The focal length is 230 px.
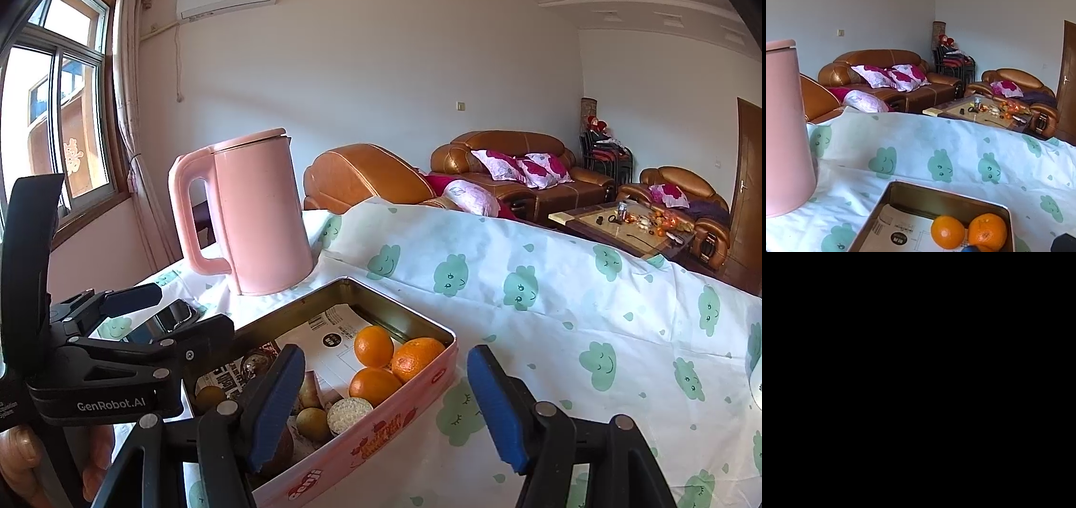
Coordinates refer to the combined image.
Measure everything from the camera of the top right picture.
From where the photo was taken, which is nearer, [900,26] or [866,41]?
[866,41]

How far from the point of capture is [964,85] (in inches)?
163.20

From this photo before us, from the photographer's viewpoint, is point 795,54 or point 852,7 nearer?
point 795,54

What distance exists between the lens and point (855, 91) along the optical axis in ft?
4.826

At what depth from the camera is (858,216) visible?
0.255 metres

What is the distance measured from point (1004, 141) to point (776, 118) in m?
0.387

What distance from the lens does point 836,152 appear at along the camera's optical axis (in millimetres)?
366

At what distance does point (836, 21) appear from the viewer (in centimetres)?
258.7

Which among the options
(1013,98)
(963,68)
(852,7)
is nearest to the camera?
(852,7)

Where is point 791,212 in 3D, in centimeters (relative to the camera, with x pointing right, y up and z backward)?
(-16.7, -10.8, -24.8)

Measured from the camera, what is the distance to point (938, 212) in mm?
276

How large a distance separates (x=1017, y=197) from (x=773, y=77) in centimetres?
38.4

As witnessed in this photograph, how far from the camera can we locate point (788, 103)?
0.762 ft

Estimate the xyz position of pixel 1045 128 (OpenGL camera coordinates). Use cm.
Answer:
(187.3, 7.9, -312.8)

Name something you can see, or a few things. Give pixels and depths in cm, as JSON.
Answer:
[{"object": "table", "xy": [945, 158], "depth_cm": 40.4}]

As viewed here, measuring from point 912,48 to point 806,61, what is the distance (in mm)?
2114

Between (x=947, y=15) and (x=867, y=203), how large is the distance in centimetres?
492.7

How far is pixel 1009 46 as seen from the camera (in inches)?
159.36
